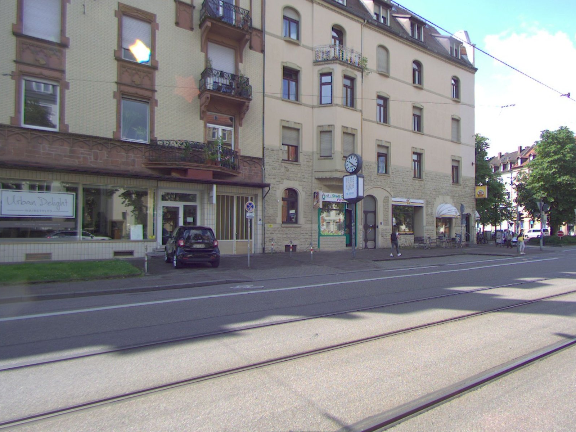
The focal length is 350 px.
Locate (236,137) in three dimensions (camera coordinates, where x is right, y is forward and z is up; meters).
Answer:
(-2.70, 19.07, 4.00)

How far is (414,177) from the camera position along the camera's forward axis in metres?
26.7

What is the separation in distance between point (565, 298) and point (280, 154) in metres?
15.6

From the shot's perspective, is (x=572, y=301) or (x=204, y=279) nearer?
(x=572, y=301)

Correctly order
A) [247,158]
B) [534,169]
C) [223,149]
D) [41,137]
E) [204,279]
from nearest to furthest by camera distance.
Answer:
[204,279], [41,137], [223,149], [247,158], [534,169]

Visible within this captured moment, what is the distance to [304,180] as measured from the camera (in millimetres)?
21207

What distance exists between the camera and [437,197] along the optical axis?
28122mm

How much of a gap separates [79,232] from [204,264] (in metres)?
8.30

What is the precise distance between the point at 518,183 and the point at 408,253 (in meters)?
36.3

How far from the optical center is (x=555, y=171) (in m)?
39.3

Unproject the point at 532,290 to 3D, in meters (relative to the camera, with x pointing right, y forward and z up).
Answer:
(5.78, 8.04, -1.69)

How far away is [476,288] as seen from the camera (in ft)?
27.4

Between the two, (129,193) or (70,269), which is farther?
(129,193)

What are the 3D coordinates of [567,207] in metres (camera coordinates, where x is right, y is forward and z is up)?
(34.60, 41.98, 1.05)

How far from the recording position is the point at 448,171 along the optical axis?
2895cm

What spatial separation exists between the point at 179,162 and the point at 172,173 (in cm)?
58

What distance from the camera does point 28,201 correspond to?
47.4 feet

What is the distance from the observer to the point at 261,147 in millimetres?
19940

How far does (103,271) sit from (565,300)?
11.8 meters

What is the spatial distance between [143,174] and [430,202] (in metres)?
21.0

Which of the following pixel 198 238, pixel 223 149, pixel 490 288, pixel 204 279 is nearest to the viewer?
pixel 490 288

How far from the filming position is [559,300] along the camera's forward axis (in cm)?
700

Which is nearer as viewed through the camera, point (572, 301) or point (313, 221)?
point (572, 301)
